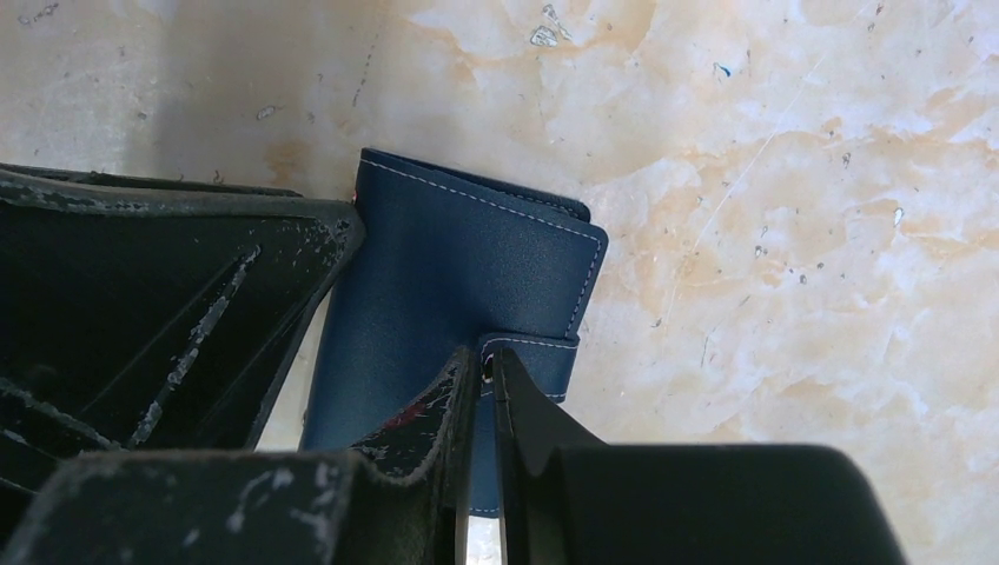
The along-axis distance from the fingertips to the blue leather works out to 2 centimeters.
